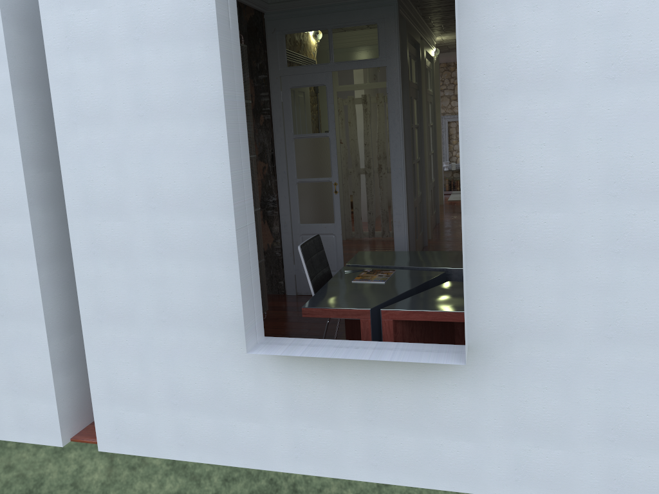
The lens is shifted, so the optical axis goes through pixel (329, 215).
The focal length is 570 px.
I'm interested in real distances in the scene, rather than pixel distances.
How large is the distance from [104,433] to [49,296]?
31.7 inches

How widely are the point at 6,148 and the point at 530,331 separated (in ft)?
8.92

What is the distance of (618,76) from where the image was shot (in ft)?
7.00

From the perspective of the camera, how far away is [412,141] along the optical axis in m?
6.50

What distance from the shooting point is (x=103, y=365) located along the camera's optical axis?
3.01 metres

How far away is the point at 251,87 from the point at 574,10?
388cm

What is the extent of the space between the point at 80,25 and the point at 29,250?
1207mm

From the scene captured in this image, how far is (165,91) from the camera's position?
266cm

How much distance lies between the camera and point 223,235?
8.84ft

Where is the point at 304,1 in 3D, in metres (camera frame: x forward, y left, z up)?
(5.24, 0.23, 1.97)

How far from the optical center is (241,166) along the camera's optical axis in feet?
8.25

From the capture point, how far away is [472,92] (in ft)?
7.50

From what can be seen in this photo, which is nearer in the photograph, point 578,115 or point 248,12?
point 578,115

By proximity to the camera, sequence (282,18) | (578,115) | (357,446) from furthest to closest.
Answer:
(282,18)
(357,446)
(578,115)

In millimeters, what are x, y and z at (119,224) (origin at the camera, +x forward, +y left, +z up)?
(2845, 1049, -48)

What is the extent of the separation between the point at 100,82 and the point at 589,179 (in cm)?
224

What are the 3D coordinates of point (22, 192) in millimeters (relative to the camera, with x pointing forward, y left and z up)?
(2979, 1603, 118)

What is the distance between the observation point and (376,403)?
262 centimetres

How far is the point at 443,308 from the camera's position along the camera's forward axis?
3.04 metres

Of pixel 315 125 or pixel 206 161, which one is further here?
pixel 315 125

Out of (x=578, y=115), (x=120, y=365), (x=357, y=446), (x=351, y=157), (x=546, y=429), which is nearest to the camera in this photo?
(x=578, y=115)

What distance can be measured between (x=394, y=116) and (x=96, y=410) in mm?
3455

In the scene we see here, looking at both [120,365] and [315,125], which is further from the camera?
[315,125]
